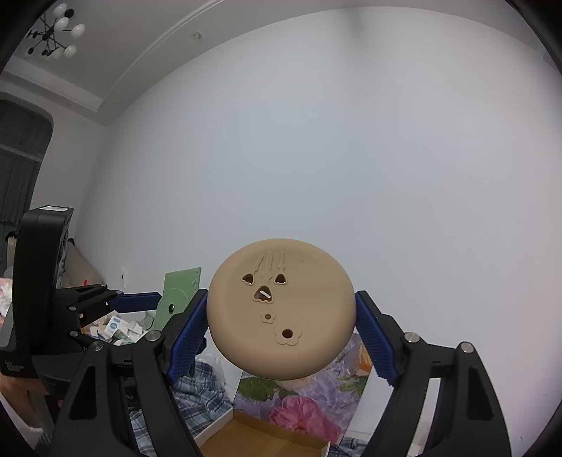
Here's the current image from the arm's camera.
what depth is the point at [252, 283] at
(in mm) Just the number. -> 107
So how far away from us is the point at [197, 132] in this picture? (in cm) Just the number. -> 81.3
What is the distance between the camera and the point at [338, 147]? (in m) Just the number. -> 0.529
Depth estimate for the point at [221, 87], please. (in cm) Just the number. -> 82.7
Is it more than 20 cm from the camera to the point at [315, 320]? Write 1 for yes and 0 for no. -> 0
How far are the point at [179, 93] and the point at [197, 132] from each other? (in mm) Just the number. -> 534
